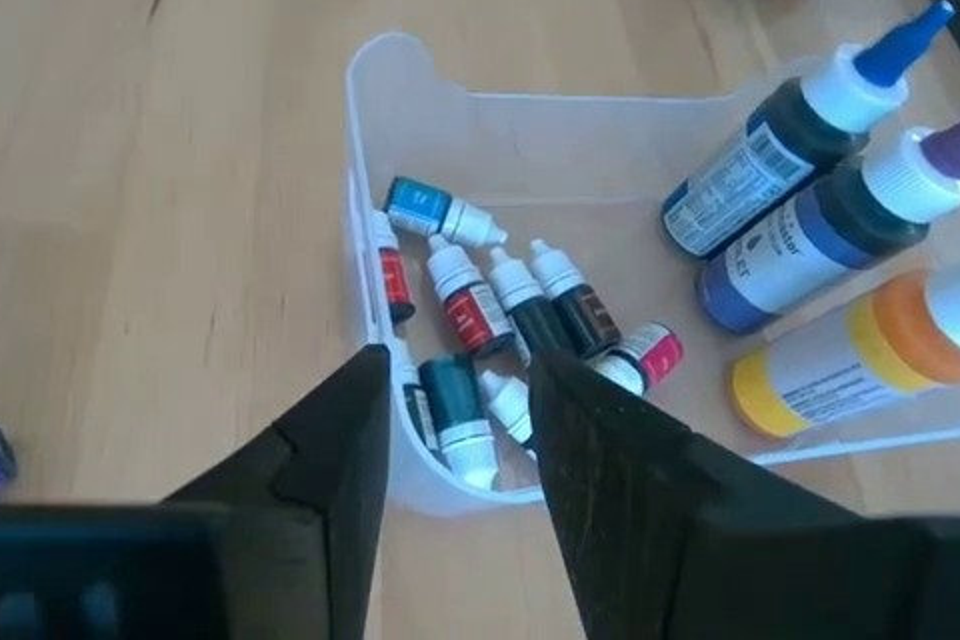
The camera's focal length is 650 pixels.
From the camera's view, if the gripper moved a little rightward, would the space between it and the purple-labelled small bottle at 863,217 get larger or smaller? smaller
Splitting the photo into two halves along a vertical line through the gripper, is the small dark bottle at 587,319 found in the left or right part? right
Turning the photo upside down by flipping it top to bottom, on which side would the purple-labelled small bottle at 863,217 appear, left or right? right
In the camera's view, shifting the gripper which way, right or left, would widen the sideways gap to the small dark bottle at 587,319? left
